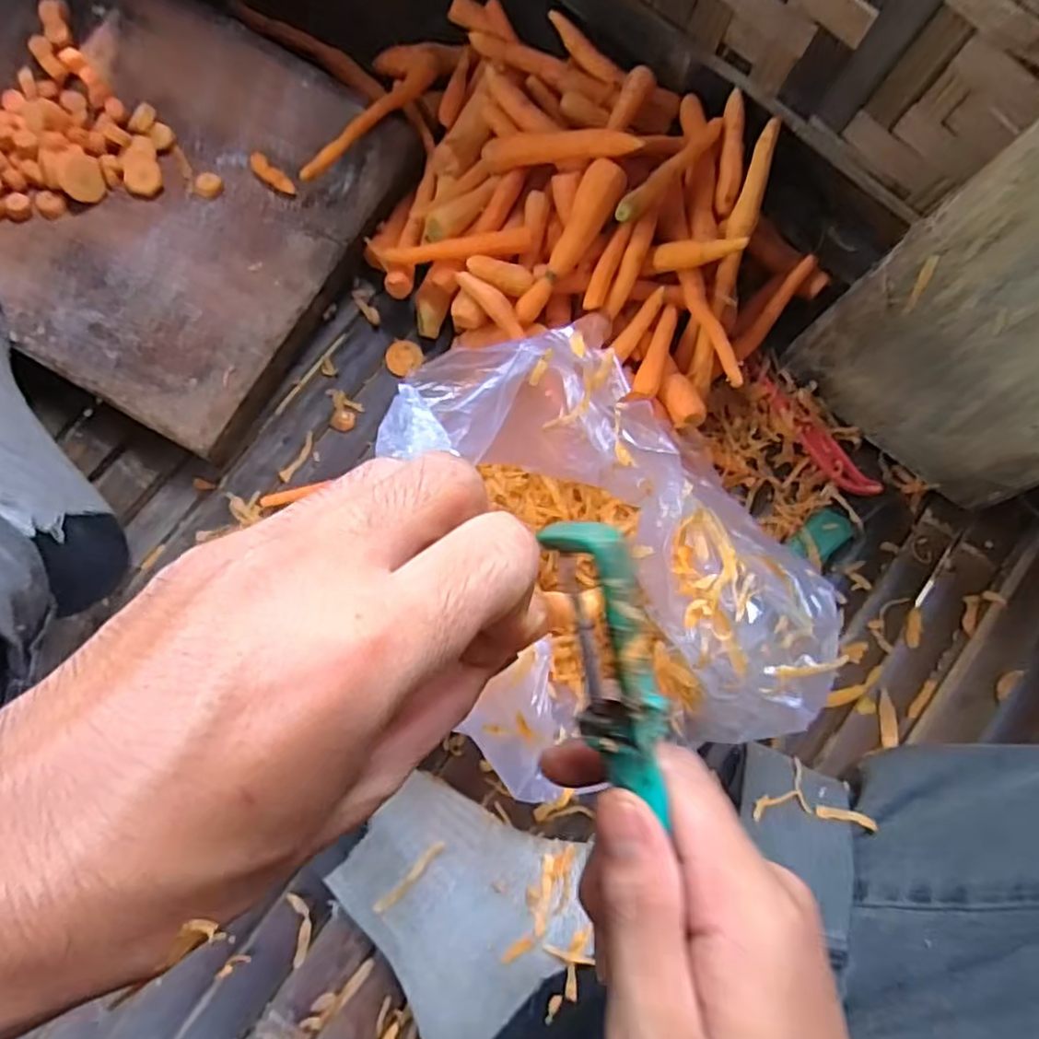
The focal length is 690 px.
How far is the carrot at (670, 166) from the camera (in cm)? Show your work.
Edge pixels: (616, 220), (722, 125)
Real span ≈ 8.1 cm
Apparent span = √((722 − 616)² + (220 − 125)²) = 142 px
Distance from the camera = focal length × real span ÷ apparent span = 690 × 8.1 ÷ 142 = 39.4 cm
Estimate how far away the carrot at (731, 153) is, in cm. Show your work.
Edge pixels: (738, 89), (725, 218)
Real span ≈ 7.6 cm
Apparent span = √((738 − 725)² + (218 − 89)²) = 130 px
Distance from the camera = focal length × real span ÷ apparent span = 690 × 7.6 ÷ 130 = 40.3 cm
